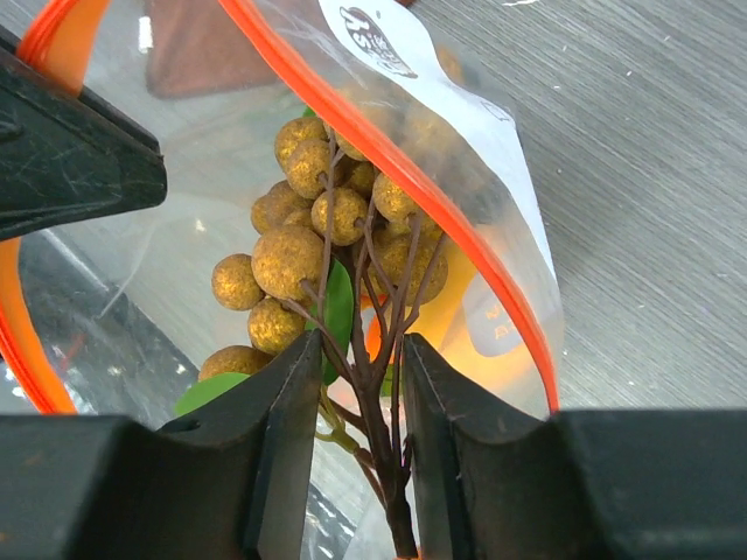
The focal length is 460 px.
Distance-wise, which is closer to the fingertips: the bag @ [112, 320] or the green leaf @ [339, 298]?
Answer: green leaf
